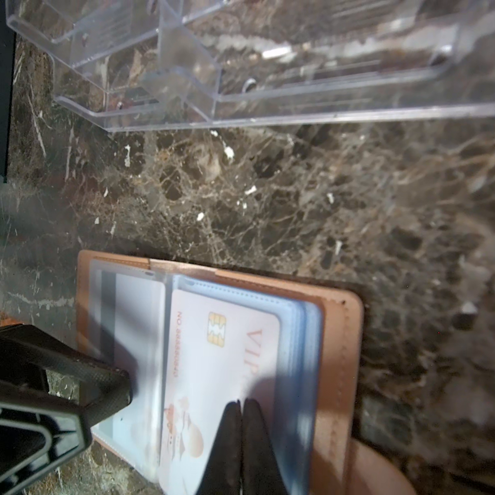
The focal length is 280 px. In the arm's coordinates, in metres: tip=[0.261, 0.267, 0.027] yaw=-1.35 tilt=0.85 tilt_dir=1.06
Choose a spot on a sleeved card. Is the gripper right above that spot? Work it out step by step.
Sleeved card: at (219, 342)
Spot straight below the gripper: (261, 400)
Gap right in the picture ≈ -0.012 m
Gap up in the picture ≈ 0.020 m
Picture right, in the arm's axes = (cos(yaw), sin(yaw)) = (cos(-1.35), sin(-1.35)) = (0.219, -0.976)
Picture up, in the arm's axes = (-sin(yaw), cos(yaw)) = (0.976, 0.219)
Move = gap right × picture right + gap up × picture up = -0.012 × (0.219, -0.976) + 0.020 × (0.976, 0.219) = (0.017, 0.016) m
New position = tip + move = (0.261, 0.267) + (0.017, 0.016) = (0.278, 0.283) m
Distance to move = √(0.017² + 0.016²) = 0.023 m
Lined up (within 0.02 m)? 0.023 ≥ 0.02, so no
